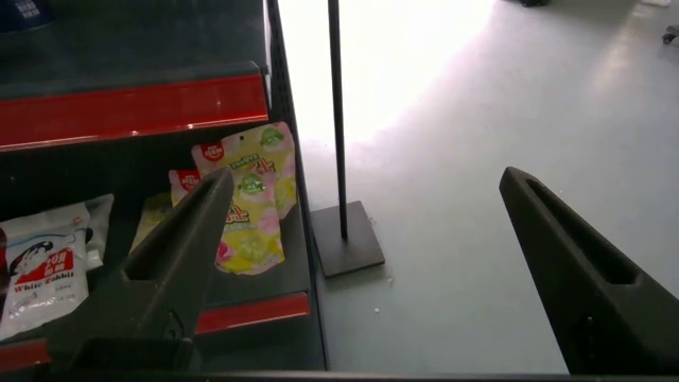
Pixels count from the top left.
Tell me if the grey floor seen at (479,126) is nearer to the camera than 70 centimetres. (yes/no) no
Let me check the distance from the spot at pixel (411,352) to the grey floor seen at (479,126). 1059 millimetres
